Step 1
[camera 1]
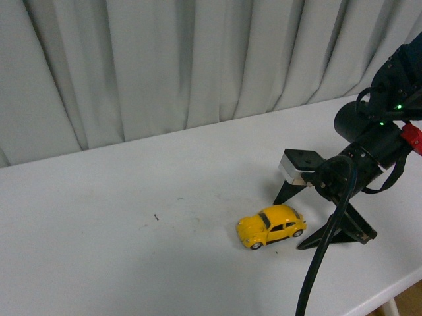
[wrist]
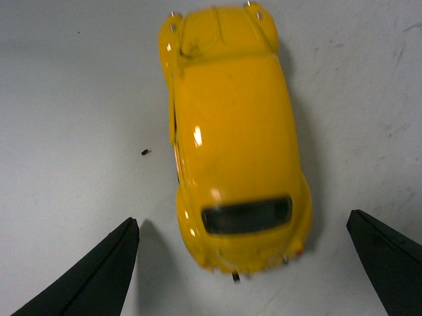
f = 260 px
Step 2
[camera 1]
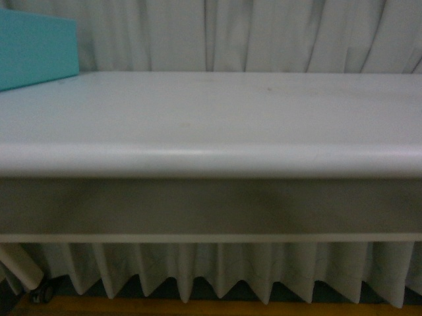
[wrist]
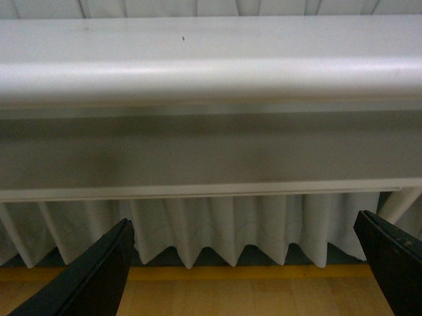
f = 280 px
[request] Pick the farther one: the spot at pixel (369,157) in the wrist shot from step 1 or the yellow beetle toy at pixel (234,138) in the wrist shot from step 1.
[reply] The spot at pixel (369,157) in the wrist shot from step 1, I'd say.
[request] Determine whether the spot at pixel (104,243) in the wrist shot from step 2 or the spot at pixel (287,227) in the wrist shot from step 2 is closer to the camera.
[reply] Should be the spot at pixel (104,243) in the wrist shot from step 2.
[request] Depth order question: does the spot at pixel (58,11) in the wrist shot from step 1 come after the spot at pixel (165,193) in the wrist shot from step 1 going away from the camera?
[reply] Yes.
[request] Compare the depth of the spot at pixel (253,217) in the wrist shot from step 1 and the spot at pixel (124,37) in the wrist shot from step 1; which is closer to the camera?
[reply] The spot at pixel (253,217) in the wrist shot from step 1 is the nearer one.
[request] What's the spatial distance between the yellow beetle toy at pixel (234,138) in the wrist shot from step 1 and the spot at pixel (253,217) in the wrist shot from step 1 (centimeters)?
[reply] ~2.4 centimetres
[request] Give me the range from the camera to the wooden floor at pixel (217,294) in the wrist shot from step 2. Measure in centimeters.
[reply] Somewhere near 80.7 centimetres.
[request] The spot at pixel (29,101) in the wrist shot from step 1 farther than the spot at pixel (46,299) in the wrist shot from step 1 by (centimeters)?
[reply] 5.8 centimetres more distance.
